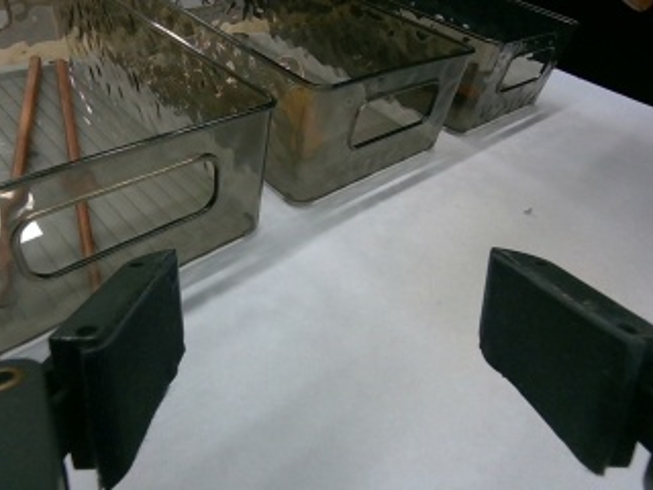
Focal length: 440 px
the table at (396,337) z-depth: 0.211 m.
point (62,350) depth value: 0.060 m.
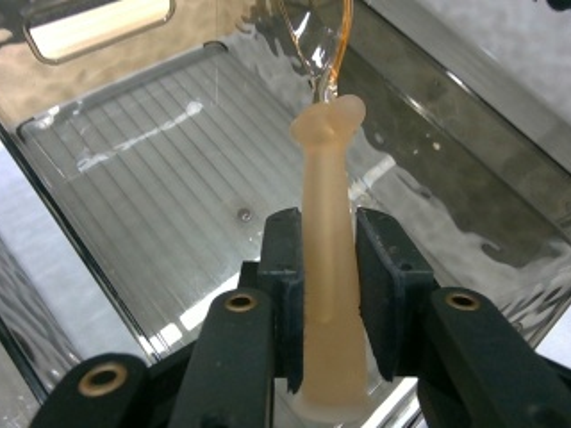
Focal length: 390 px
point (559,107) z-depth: 0.299 m.
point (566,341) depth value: 0.218 m.
